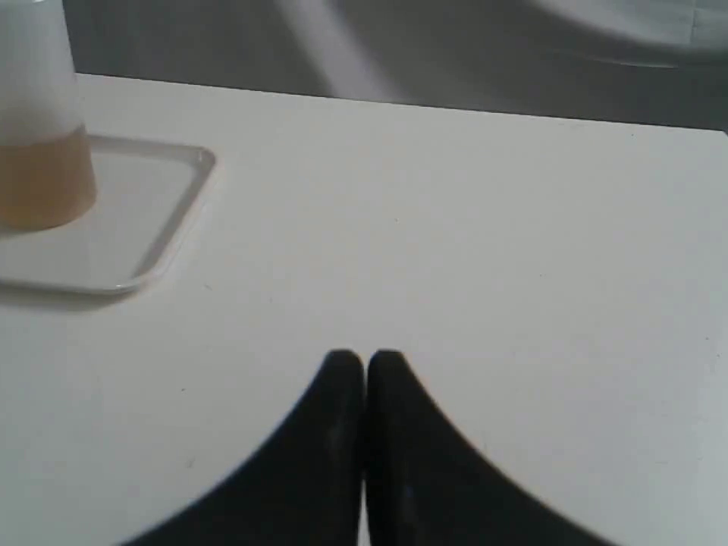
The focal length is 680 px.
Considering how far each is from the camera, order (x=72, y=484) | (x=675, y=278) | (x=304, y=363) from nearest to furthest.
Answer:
(x=72, y=484), (x=304, y=363), (x=675, y=278)

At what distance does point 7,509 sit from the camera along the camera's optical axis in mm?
292

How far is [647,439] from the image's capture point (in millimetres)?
364

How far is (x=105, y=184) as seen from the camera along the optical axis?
517 mm

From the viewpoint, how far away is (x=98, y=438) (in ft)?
1.071

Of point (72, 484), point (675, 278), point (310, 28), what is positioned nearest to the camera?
point (72, 484)

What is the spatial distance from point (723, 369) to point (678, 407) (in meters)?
0.055

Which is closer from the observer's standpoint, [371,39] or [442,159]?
[442,159]

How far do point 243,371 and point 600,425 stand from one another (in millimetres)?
195

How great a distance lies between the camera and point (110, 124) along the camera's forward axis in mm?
599

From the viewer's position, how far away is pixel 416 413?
3.82 inches

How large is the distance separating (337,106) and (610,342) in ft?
1.266

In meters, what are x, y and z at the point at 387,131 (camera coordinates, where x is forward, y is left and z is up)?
(0.656, -0.022, 0.138)

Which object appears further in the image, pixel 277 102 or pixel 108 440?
pixel 277 102

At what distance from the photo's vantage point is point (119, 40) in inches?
33.44

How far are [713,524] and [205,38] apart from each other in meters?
0.761

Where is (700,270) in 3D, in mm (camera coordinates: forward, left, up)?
(512, -251, 2)

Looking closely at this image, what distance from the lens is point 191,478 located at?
0.313 m

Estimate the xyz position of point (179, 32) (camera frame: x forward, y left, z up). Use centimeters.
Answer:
(84.5, 23.1, 30.1)

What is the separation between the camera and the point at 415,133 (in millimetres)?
657

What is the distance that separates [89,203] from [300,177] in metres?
0.165

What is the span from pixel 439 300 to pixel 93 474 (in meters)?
0.229

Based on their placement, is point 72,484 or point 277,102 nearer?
point 72,484
